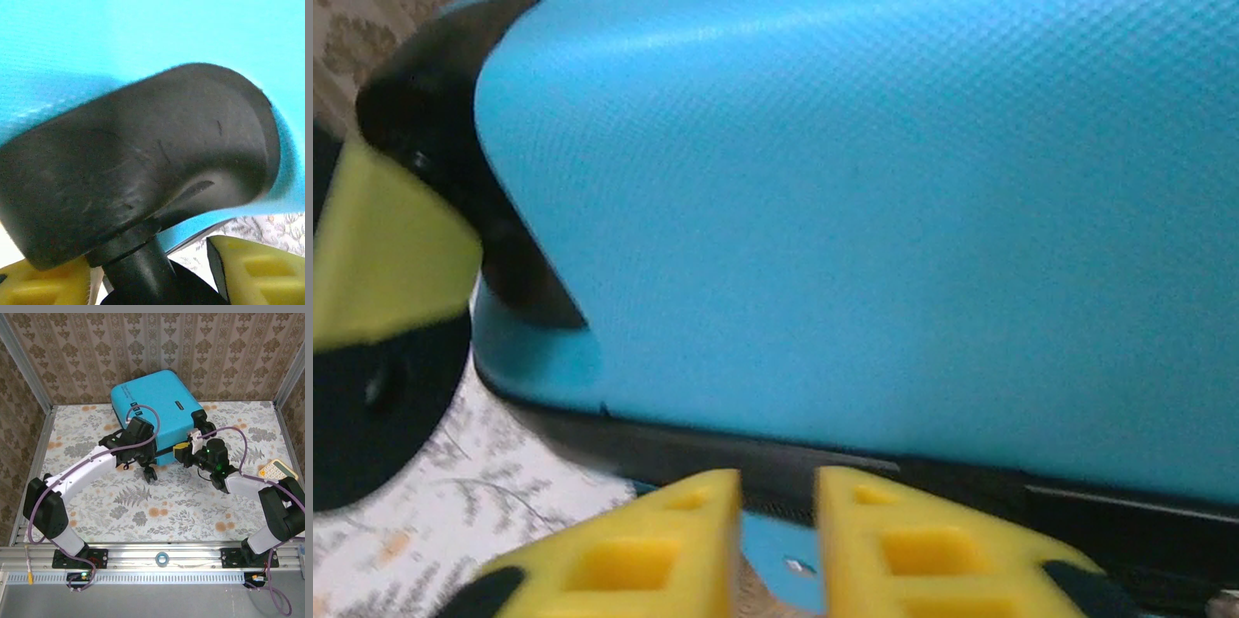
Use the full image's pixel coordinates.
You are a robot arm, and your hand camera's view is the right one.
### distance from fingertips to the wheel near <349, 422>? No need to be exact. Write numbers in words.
Eight centimetres.

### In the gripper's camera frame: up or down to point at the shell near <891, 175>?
Up.

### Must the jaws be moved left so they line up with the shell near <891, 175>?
No.

